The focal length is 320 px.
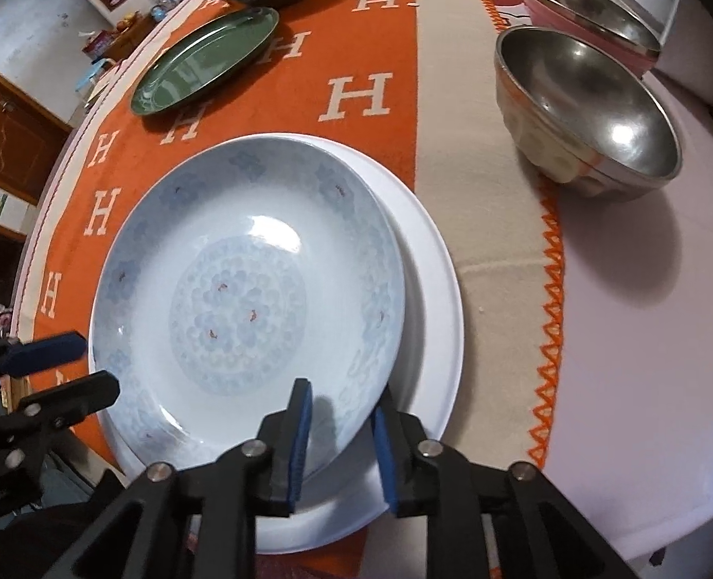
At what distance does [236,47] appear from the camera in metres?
0.23

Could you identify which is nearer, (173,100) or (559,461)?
(559,461)

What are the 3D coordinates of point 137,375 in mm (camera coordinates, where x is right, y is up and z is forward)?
(-126, -48, 144)

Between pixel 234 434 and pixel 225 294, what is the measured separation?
7.0 centimetres

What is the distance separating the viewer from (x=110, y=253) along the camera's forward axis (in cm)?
14.9

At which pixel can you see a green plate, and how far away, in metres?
(207, 59), 0.233 metres

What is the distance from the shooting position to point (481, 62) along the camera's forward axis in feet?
0.57

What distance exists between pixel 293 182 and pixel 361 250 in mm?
54

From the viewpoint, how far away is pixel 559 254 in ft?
0.44

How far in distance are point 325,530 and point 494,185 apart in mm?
181

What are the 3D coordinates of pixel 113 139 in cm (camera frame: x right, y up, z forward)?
(-26.3, 17.1, 24.0)

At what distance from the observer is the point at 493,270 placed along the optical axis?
0.14 metres

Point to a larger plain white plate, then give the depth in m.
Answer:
(434, 312), 0.120 m

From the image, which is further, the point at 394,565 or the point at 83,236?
the point at 83,236

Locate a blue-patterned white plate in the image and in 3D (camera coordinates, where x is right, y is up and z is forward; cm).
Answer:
(246, 281), at (-5.5, 0.4, 15.1)

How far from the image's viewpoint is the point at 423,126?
0.17m

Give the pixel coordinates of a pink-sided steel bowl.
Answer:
(590, 16)

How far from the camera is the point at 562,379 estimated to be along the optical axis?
0.390 feet

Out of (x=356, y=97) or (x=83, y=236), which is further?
(x=83, y=236)

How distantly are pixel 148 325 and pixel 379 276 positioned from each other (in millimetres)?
138

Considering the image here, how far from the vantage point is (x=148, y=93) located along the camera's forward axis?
237 millimetres
